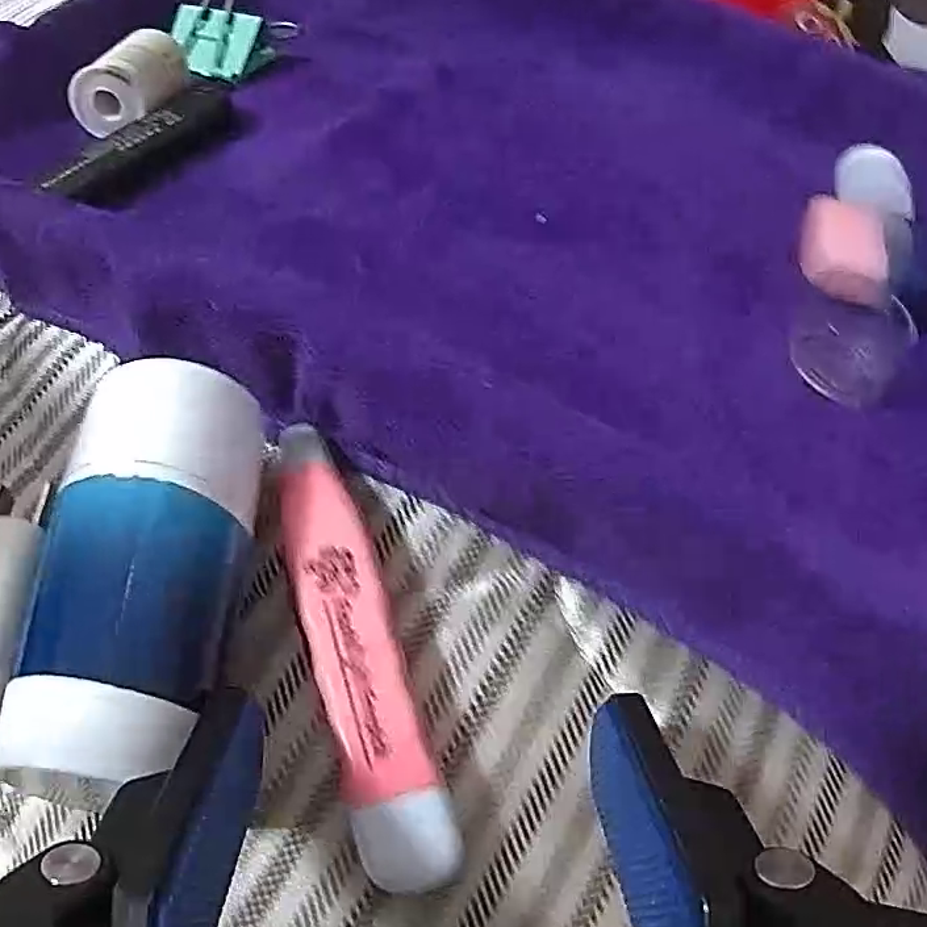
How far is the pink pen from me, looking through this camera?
About 11.8 cm
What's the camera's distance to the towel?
About 19.9 cm
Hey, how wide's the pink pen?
About 1.5 cm
